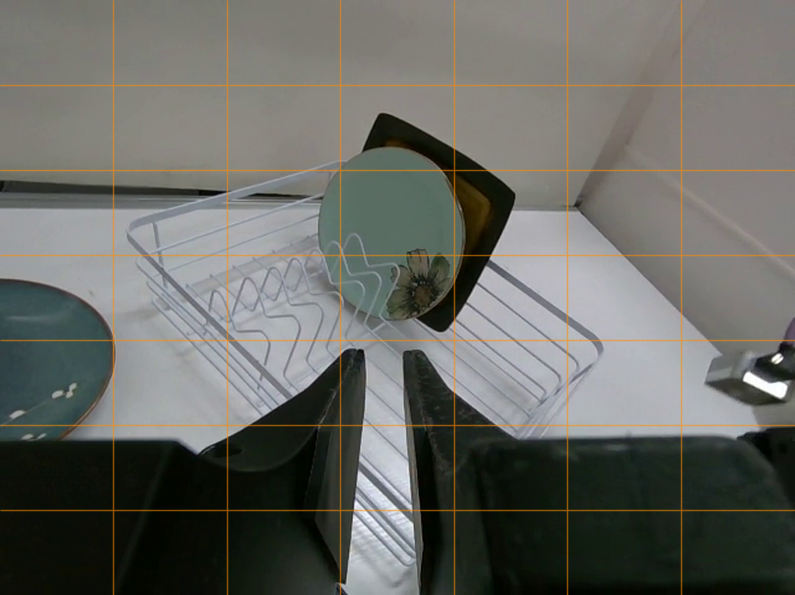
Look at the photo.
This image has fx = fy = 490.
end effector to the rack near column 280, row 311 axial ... 273 mm
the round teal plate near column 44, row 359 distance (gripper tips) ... 418 mm
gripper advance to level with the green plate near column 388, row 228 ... 330 mm
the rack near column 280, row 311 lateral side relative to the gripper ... Left
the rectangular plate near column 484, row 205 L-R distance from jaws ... 90 mm right
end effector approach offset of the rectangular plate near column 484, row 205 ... 304 mm
